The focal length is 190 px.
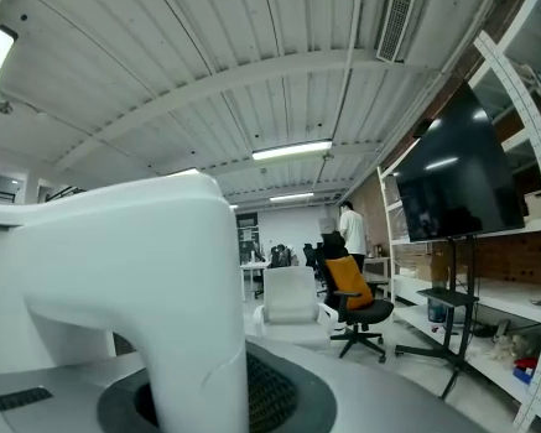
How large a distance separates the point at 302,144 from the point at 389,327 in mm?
2674

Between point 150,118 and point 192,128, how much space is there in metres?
0.768

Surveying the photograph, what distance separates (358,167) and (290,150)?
104.21 inches

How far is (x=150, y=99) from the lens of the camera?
71.77 inches

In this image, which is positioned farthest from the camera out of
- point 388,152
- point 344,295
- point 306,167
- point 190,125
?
point 306,167

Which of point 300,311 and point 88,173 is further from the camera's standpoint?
point 88,173

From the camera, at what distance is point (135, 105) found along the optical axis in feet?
5.982

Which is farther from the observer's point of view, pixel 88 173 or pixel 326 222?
pixel 326 222

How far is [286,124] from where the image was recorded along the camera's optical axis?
2921 mm

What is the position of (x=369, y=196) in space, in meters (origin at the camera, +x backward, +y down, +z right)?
(-4.272, -0.494, 2.268)

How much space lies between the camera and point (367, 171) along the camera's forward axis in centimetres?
403.5

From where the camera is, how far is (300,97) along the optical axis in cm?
236.1

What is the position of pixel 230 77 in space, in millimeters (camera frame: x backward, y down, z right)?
(-1740, -1471, -335)

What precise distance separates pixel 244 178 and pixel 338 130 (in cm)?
244.3

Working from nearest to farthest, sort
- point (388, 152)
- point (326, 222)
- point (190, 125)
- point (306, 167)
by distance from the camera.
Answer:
point (190, 125) → point (388, 152) → point (306, 167) → point (326, 222)

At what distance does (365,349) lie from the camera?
1528 mm

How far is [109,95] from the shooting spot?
4.963 ft

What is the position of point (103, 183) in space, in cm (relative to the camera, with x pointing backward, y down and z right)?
(-323.5, -91.0, -375.8)

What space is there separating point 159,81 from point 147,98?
310 millimetres

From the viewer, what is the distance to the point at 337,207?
5.245m

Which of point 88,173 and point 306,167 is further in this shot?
point 306,167

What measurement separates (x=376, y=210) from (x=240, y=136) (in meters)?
3.113

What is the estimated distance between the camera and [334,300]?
63.69 inches
